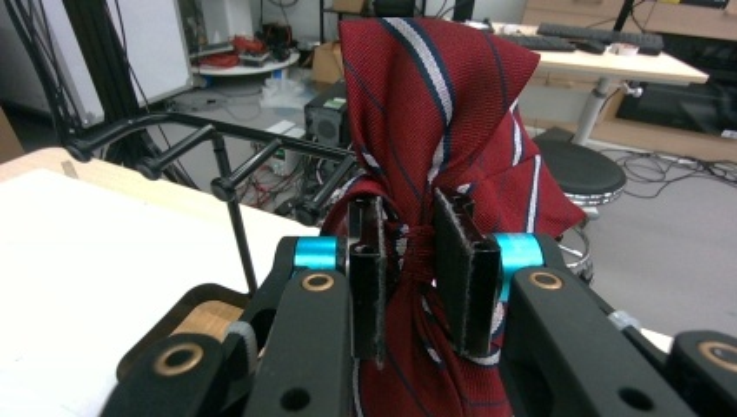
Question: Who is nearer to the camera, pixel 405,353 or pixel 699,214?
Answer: It's pixel 405,353.

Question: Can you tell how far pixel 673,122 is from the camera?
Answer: Looks like 6.8 ft.

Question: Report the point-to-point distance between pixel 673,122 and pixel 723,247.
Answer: 3.0 ft

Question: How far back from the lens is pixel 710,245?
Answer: Roughly 4.9 ft.

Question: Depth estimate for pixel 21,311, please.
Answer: Close to 1.1 ft.

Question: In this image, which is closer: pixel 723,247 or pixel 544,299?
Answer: Pixel 544,299.

